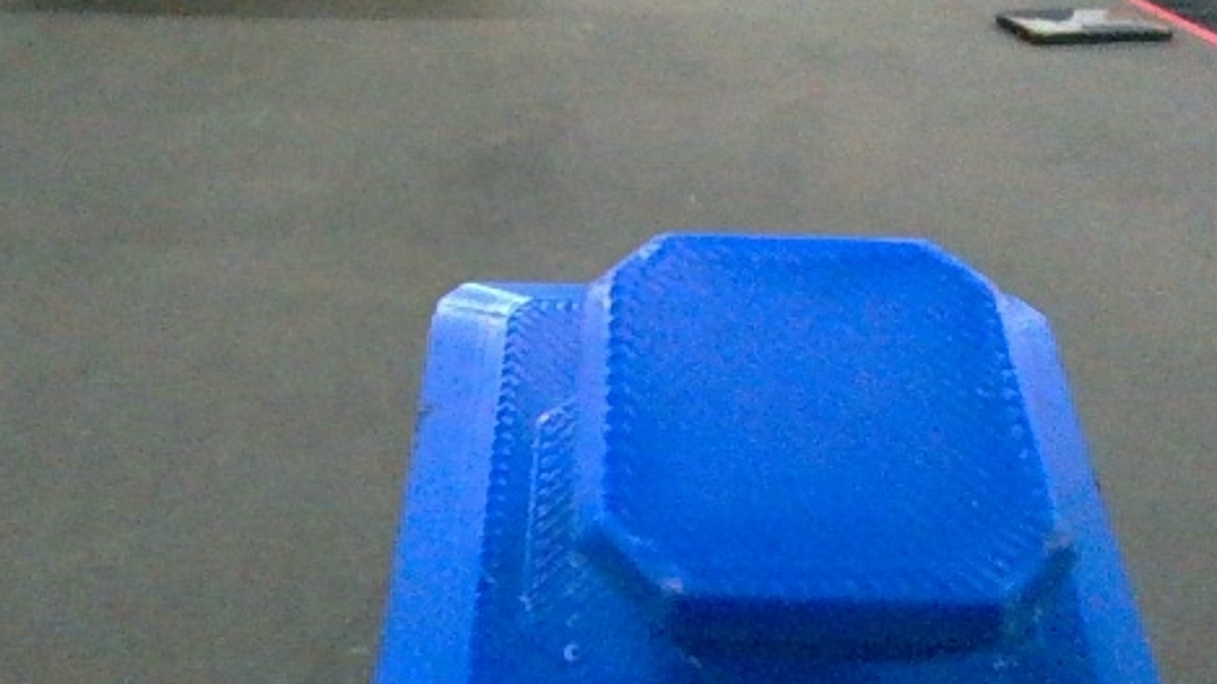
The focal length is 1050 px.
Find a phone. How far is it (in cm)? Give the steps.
Position in the image: (1051, 27)
Opposite edges: (1002, 26), (1171, 26)
Size in the image = 1171 - 1002 = 169 px
Physical size ≈ 18.0 cm
Depth = focal length × physical size / size in the image = 1050 × 18.0 / 169 = 111.8 cm
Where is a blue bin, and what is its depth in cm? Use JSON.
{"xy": [810, 472], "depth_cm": 6.2}
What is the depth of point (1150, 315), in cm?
58.7
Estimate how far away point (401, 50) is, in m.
0.94
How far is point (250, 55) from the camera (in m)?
0.92
